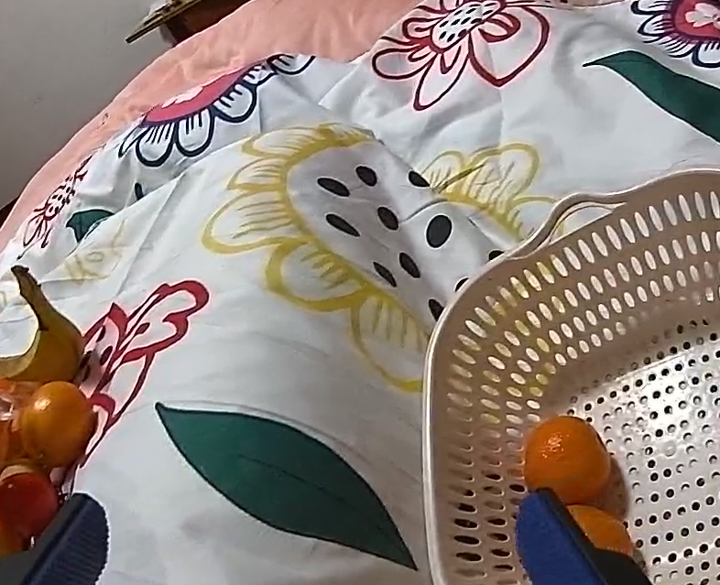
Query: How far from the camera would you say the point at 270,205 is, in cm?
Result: about 30.5 cm
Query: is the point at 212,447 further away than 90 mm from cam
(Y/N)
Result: Y
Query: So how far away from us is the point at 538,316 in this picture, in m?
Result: about 0.255 m
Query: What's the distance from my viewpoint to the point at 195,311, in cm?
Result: about 24.7 cm
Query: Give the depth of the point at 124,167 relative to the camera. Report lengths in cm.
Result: about 53.4 cm
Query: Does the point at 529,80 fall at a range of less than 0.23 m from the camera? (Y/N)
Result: N
